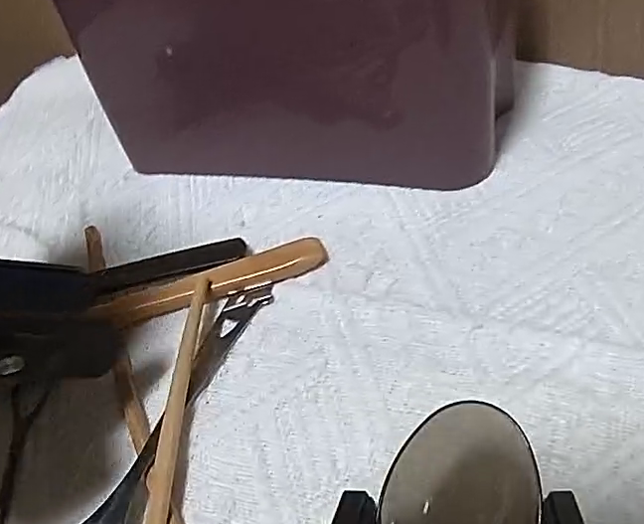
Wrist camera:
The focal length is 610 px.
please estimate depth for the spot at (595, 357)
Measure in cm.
Its depth is about 16.1 centimeters.
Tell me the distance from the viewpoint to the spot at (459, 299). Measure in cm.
18.9 centimeters or so.
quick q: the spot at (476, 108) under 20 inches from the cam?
Yes
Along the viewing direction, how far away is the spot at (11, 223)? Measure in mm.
Approximately 296 millimeters.
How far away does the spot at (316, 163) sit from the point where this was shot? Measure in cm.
It's roughly 24.4 centimeters from the lens.
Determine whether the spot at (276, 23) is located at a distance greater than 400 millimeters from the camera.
No
